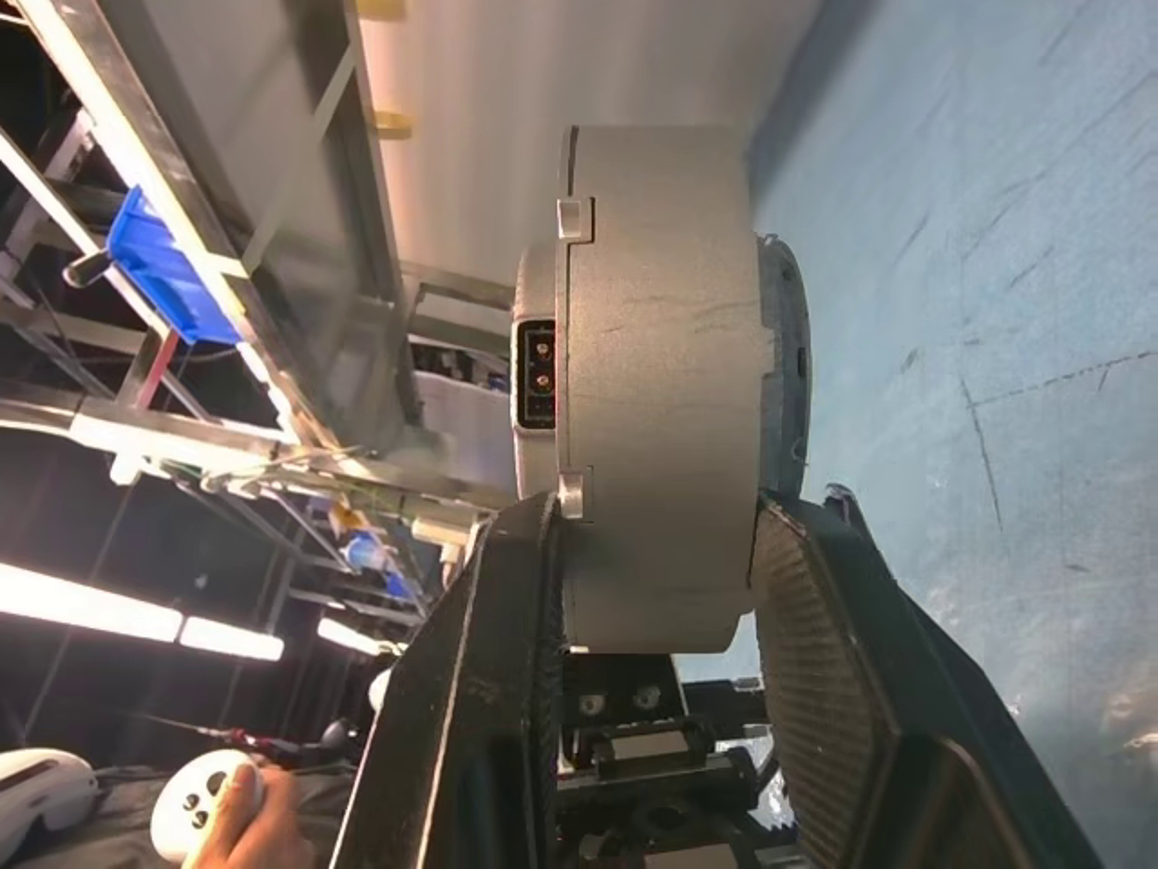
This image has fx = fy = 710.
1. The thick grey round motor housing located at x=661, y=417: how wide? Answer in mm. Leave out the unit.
42
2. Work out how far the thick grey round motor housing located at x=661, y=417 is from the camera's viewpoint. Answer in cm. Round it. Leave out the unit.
9
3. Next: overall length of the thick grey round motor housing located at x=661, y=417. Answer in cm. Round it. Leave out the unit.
8
